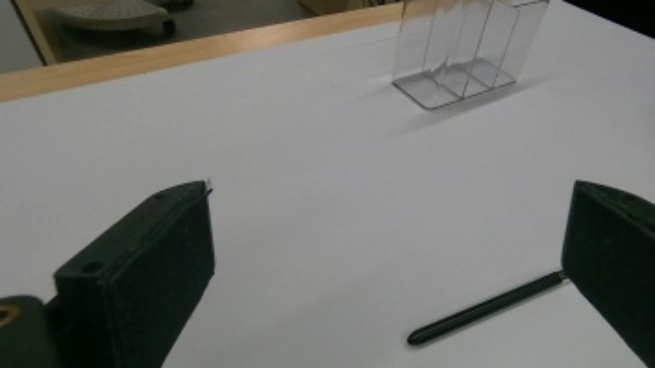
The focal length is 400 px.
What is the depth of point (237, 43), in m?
0.477
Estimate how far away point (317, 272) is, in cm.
23.3
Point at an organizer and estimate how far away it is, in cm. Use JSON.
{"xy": [465, 32], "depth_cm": 32.3}
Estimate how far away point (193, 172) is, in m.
0.287
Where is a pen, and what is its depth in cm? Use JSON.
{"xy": [485, 309], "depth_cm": 22.0}
